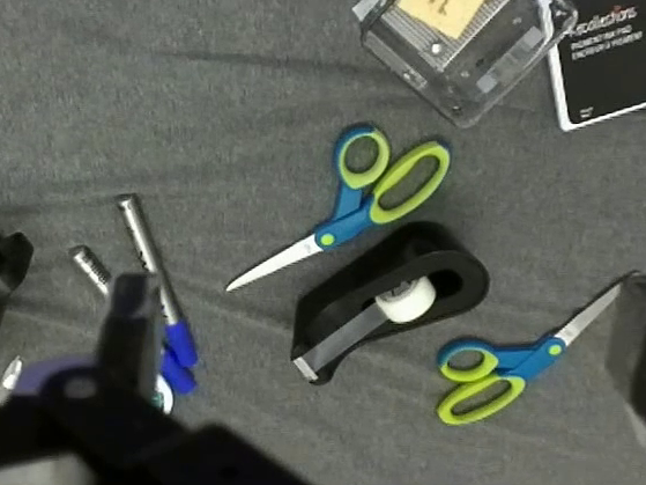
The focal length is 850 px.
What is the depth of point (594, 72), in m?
0.616
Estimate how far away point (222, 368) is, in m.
0.748
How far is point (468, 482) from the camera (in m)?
0.829
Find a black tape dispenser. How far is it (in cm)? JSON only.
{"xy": [416, 280], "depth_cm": 65.2}
